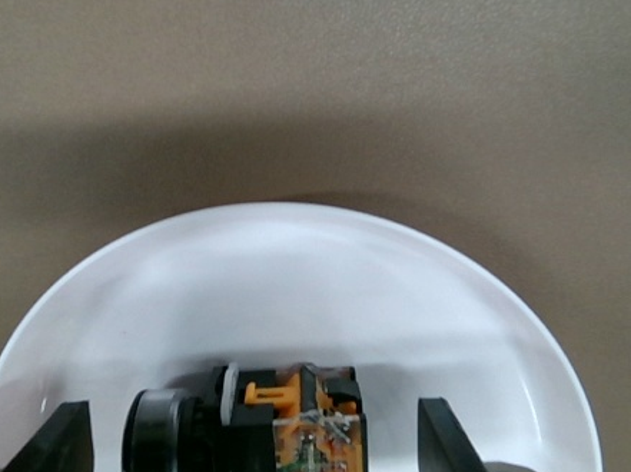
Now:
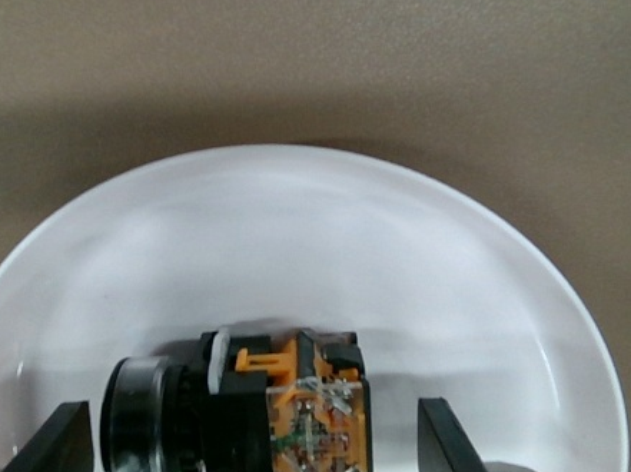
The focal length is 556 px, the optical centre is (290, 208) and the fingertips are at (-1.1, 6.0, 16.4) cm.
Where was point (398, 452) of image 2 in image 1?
out of view
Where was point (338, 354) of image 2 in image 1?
[338, 388]
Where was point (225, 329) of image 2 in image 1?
[234, 364]
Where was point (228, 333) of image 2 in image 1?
[237, 368]
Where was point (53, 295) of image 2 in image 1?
[78, 330]
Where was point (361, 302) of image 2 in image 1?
[358, 338]
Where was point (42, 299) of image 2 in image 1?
[67, 335]
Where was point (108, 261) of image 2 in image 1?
[128, 299]
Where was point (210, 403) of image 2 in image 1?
[222, 433]
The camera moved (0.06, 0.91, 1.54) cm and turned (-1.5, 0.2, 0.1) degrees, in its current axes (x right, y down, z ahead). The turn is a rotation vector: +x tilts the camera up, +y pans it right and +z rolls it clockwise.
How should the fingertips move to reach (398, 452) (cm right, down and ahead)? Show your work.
Match in image 1: out of view, so can't triangulate
Depth by eye ≈ 16.5 cm
Right of the camera = (x - centre x) × depth / focal length = (398 - 290) × 16.5 / 556 = 3.2 cm
Down from the camera = (y - centre y) × depth / focal length = (452 - 208) × 16.5 / 556 = 7.2 cm
From the fingertips = (right, down, depth) - fingertips = (3.2, 7.2, 16.5) - (-1.1, 6.0, 16.4) = (4.3, 1.2, 0.1) cm
Between the fingers? maybe
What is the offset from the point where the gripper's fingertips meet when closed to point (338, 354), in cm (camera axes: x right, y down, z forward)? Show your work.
Match in image 1: (338, 388)
Lens distortion: small
With the camera's turn undone = (338, 388) rotated by (1.5, -0.2, -0.1) degrees = (336, 372)
Shift in y = 372 - 354 = 18 px
Pixels from centre = 372 - 208 = 164 px
Depth = (focal length × move down - pixels from centre × move ahead) / shift = (556 × 0.91 - 164 × 1.54) / 18 = (505.96 - 252.56) / 18 = 253.4 / 18 = 14.1 cm
Right of the camera = (x - centre x) × depth / focal length = (338 - 290) × 14.1 / 556 = 1.2 cm
Down from the camera = (y - centre y) × depth / focal length = (354 - 208) × 14.1 / 556 = 3.7 cm
From the fingertips = (right, down, depth) - fingertips = (1.2, 3.7, 14.1) - (-1.1, 6.0, 16.4) = (2.3, -2.3, -2.3) cm
Between the fingers? no
